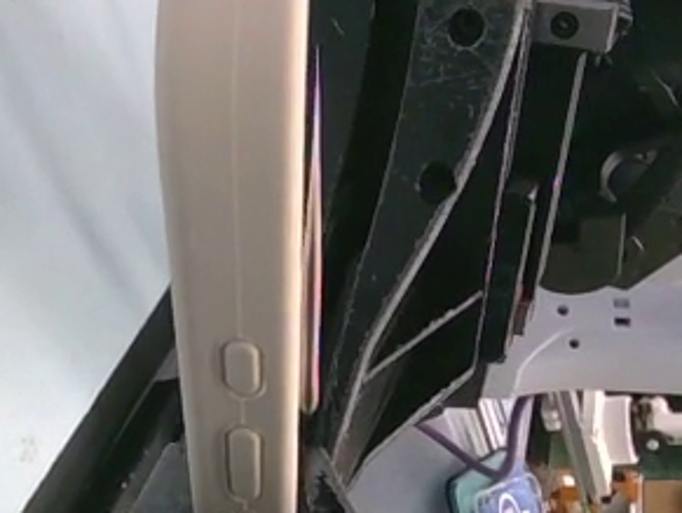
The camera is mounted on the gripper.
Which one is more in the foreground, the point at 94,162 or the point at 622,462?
the point at 94,162
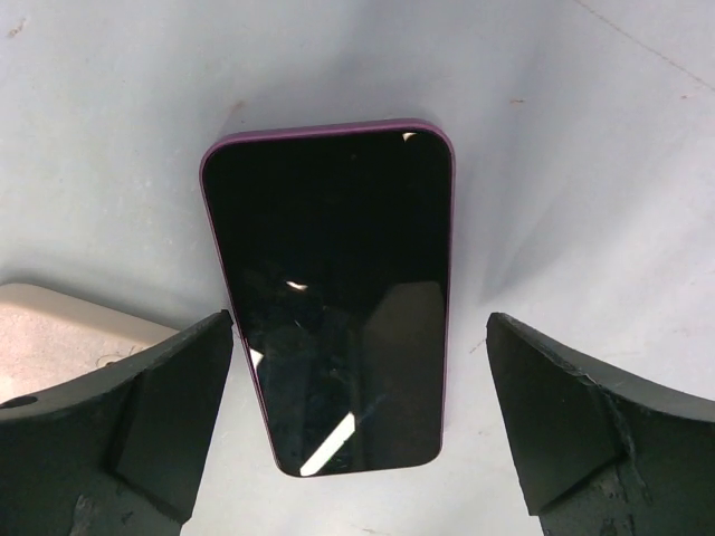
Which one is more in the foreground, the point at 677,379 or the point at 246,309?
the point at 246,309
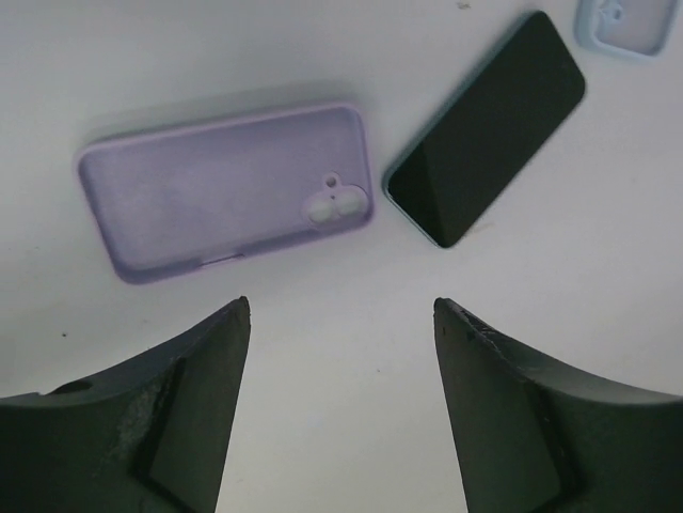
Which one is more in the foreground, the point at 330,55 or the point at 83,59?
the point at 83,59
